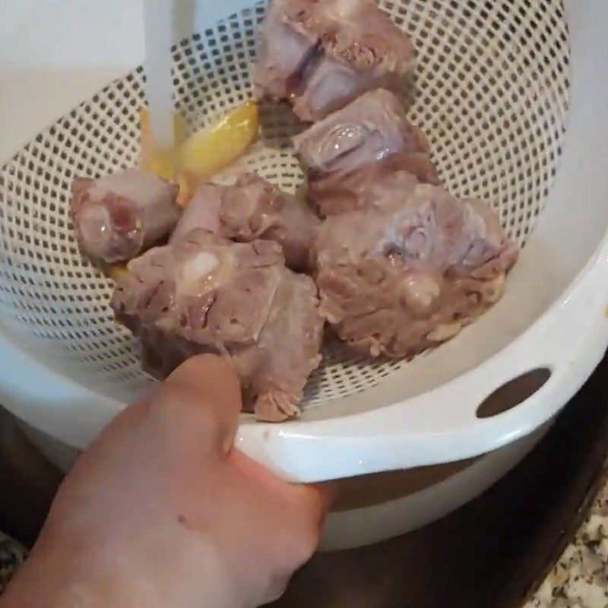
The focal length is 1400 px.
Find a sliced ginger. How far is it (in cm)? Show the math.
Location: (199, 149)
Edges: (144, 169), (258, 125)
Span in pixels = sqrt((258 - 144)^2 + (169 - 125)^2) = 122 px
Physical span ≈ 5.3 cm
Distance = focal length * physical span / span in pixels = 1400 * 5.3 / 122 = 60.8 cm
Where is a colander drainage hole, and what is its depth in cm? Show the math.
Location: (514, 393)
Edges: (477, 416), (550, 370)
Span in pixels = sqrt((550 - 477)^2 + (416 - 370)^2) = 86 px
Physical span ≈ 2.9 cm
Distance = focal length * physical span / span in pixels = 1400 * 2.9 / 86 = 47.2 cm
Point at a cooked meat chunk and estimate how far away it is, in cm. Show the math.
Location: (226, 315)
Edges: (128, 267), (318, 361)
Span in pixels = sqrt((318 - 128)^2 + (361 - 267)^2) = 212 px
Physical span ≈ 7.7 cm
Distance = focal length * physical span / span in pixels = 1400 * 7.7 / 212 = 50.8 cm
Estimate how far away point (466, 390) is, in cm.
45.1
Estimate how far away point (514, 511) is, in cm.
59.7
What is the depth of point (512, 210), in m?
0.548
